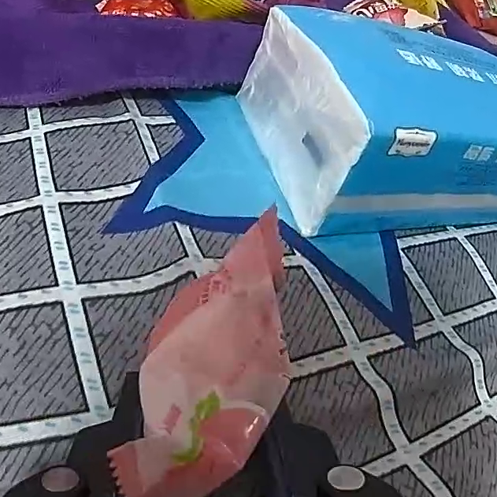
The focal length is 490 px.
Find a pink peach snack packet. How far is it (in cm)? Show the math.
Location: (214, 372)
Opposite edges: (148, 346), (283, 393)
Apparent span = sqrt((283 - 148)^2 + (393 - 346)^2) = 143 px
Actual span ≈ 2.7 cm
Depth = focal length * actual span / apparent span = 490 * 2.7 / 143 = 9.3 cm
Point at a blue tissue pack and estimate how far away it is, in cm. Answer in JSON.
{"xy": [376, 124], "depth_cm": 13.6}
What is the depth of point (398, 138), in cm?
13.9
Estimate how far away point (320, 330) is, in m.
0.151
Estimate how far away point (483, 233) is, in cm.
20.3
